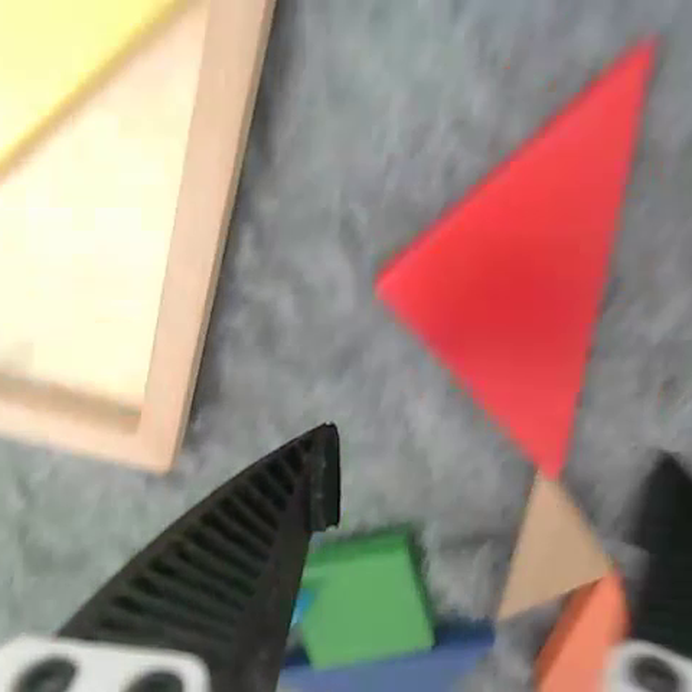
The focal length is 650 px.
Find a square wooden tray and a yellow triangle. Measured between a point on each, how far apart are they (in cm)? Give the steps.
Square wooden tray: at (114, 404), depth ≈ 16.4 cm
Yellow triangle: at (560, 555), depth ≈ 17.7 cm
Gap in the image plane ≈ 12.3 cm
Depth gap = 17.7 - 16.4 = 1.3 cm
Straight-line distance = √(gap in the image plane² + depth gap²) = √(12.3² + 1.3²) = 12.4 cm
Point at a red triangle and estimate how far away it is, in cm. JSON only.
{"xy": [498, 287], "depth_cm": 14.8}
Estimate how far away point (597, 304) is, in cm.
15.0
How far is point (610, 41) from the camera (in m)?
0.133
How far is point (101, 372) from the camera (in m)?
0.162
